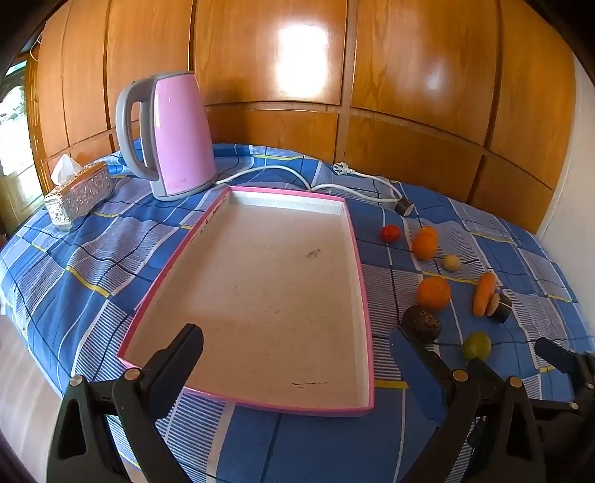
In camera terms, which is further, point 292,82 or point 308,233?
point 292,82

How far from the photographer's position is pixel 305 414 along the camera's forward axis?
0.400ft

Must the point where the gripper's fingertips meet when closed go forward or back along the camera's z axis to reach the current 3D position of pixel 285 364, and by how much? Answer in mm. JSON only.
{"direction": "forward", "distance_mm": 37}

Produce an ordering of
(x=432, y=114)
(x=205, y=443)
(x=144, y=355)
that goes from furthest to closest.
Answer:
(x=432, y=114), (x=144, y=355), (x=205, y=443)

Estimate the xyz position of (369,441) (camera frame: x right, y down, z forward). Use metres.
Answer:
(0.053, 0.132, 0.120)

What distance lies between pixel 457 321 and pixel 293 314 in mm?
188

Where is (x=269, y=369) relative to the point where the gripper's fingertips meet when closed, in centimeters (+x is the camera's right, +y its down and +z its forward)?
(-2.0, 5.2, 3.2)

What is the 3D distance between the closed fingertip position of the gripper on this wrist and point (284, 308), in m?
0.08

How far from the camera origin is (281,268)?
25.1 centimetres

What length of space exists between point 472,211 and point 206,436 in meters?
0.65

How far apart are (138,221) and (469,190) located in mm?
760

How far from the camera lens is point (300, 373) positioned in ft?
0.53

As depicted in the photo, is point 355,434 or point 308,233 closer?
point 355,434

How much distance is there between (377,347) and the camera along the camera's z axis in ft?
0.60

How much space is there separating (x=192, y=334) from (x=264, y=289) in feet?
0.45

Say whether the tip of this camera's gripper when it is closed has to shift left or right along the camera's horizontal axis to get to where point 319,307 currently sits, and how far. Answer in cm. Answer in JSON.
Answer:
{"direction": "right", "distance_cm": 2.3}

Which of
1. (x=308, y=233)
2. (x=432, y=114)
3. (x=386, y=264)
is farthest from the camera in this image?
(x=432, y=114)

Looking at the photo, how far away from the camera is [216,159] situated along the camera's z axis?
522 millimetres

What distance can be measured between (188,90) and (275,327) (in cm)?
39.5

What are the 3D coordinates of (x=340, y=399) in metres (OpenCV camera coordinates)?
(0.034, 0.106, 0.146)

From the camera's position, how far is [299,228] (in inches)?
12.37

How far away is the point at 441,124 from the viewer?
1.262 ft

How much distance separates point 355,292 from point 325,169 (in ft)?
1.13

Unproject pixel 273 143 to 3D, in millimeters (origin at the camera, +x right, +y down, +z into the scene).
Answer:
(-53, -280, 501)

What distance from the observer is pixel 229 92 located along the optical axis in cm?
42.8

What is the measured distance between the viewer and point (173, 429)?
11.5 centimetres

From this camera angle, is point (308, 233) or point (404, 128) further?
point (404, 128)
